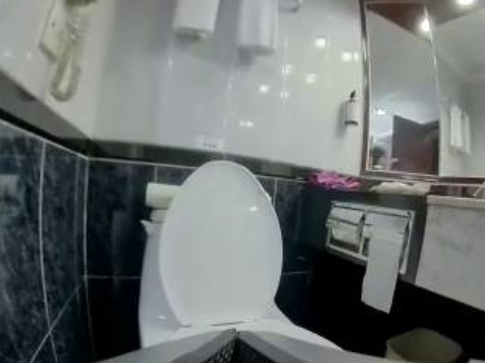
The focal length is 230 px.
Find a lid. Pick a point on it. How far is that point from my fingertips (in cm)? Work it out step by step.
Where the fingertips would meet: at (255, 321), depth ≈ 11.0 cm
Lid: at (221, 237), depth ≈ 64.6 cm
Ahead = object depth − fingertip depth = 64.6 − 11.0 = 53.6 cm
Right of the fingertips ≈ -5.7 cm
Down from the fingertips ≈ 1.1 cm
Straight-line distance = √(ahead² + right² + down²) = √(53.6² + (-5.7)² + 1.1²) = 53.9 cm
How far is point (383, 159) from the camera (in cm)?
106.7
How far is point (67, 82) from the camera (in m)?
0.326
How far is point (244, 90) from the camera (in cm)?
83.7
